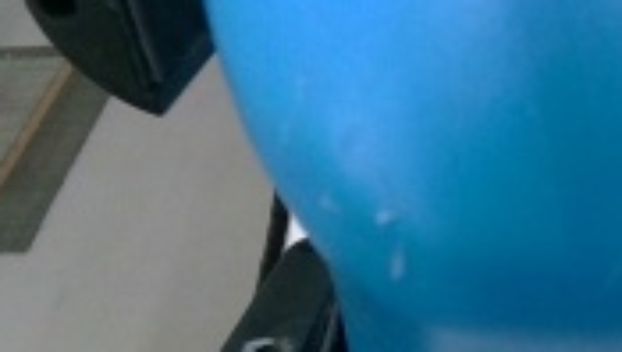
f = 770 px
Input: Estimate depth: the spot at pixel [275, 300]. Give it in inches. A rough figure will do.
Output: 4 in
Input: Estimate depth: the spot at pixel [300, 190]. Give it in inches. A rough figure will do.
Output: 2 in
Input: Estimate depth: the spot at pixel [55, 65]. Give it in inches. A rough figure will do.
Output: 72 in
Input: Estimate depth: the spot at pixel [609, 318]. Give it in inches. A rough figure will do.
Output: 2 in
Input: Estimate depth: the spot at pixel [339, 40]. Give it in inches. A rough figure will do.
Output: 2 in
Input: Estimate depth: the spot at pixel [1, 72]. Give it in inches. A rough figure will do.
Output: 73 in
